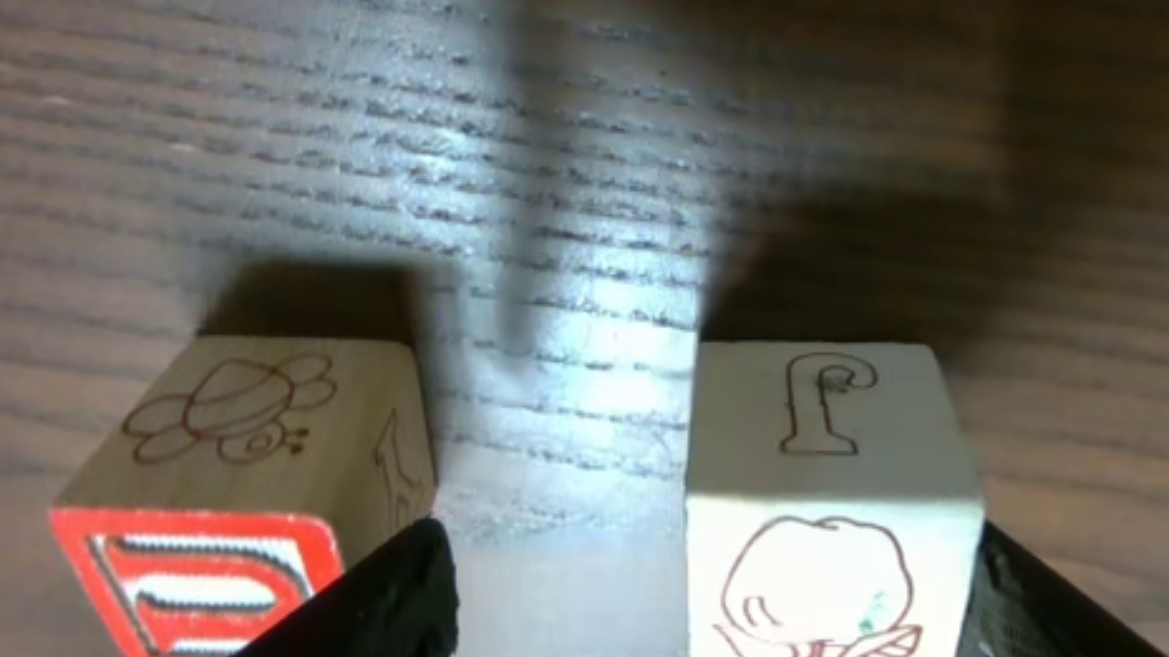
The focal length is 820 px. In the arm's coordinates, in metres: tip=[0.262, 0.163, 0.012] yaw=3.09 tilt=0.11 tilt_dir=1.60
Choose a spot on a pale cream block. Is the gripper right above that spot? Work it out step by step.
Pale cream block: pixel (832, 492)
Going straight down, the gripper lands at: (685, 591)
Error right in the image: about 0.014 m
Error up in the image: about 0.020 m
Image right, in the arm's axes = (cos(yaw), sin(yaw)) = (cos(3.09), sin(3.09)) = (-0.999, 0.052)
Image up, in the arm's axes = (-sin(yaw), cos(yaw)) = (-0.052, -0.999)
Move = error right * image right + error up * image up = 0.014 * (-0.999, 0.052) + 0.020 * (-0.052, -0.999) = (-0.015, -0.019) m
Target = tip + move = (0.262, 0.163) + (-0.015, -0.019) = (0.247, 0.144) m
Length of the move = sqrt((-0.015)^2 + (-0.019)^2) = 0.024 m
Lined up (within 0.02 m)? 0.024 >= 0.02, so no
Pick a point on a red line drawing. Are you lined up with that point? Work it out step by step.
Red line drawing: pixel (233, 409)
Going straight down, the gripper lands at: (685, 591)
Error right in the image: about -0.054 m
Error up in the image: about 0.017 m
Image right, in the arm's axes = (cos(yaw), sin(yaw)) = (cos(3.09), sin(3.09)) = (-0.999, 0.052)
Image up, in the arm's axes = (-sin(yaw), cos(yaw)) = (-0.052, -0.999)
Move = error right * image right + error up * image up = -0.054 * (-0.999, 0.052) + 0.017 * (-0.052, -0.999) = (0.053, -0.020) m
Target = tip + move = (0.262, 0.163) + (0.053, -0.020) = (0.315, 0.143) m
Length of the move = sqrt(0.053^2 + (-0.020)^2) = 0.057 m
Lined up (within 0.02 m)? 0.057 >= 0.02, so no
